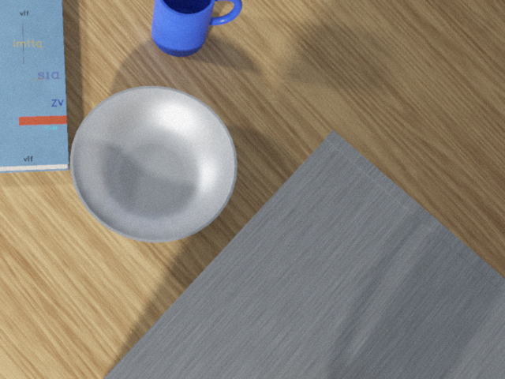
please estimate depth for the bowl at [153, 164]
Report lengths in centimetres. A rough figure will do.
104 centimetres

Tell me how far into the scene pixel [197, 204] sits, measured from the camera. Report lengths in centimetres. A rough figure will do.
103 centimetres

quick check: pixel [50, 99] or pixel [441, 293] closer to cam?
pixel [441, 293]

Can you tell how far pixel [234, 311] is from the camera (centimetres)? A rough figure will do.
73 centimetres

